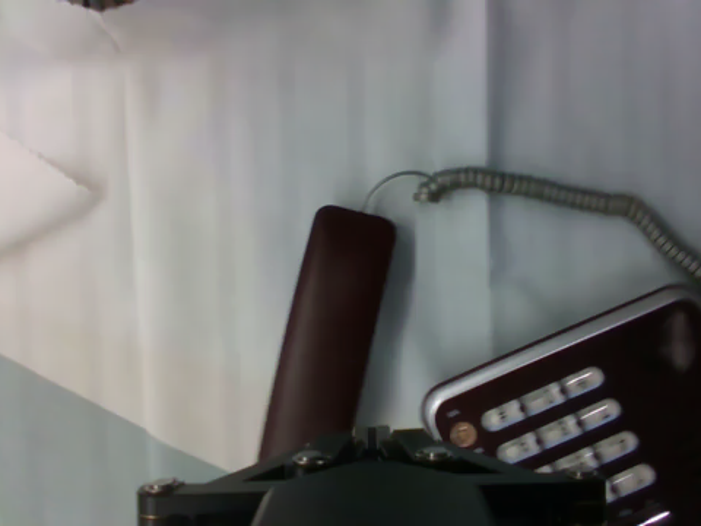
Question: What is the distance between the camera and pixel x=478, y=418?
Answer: Close to 324 millimeters.

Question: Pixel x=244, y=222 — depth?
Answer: Around 383 millimeters.

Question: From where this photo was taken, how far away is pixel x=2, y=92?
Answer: 403 millimeters.

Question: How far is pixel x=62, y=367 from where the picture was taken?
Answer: Approximately 409 millimeters.

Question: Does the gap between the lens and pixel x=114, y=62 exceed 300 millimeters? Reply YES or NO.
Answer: YES

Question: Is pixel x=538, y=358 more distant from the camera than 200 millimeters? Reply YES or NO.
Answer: YES

